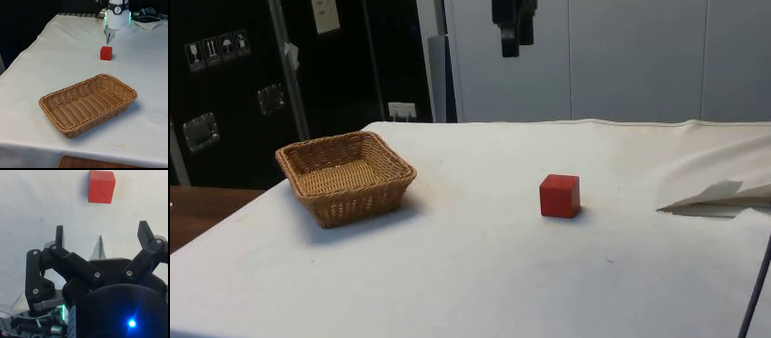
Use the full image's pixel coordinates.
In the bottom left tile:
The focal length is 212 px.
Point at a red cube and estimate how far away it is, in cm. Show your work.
Location: (101, 186)
Opposite edges: (88, 185), (114, 188)
Apparent size = √((114 − 88)² + (188 − 185)²) = 26 px
Actual size ≈ 5.1 cm
Distance from the camera = focal length × actual size ÷ apparent size = 212 × 5.1 ÷ 26 = 41.6 cm
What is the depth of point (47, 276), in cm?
66.4
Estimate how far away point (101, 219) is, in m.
0.53
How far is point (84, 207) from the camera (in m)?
0.51
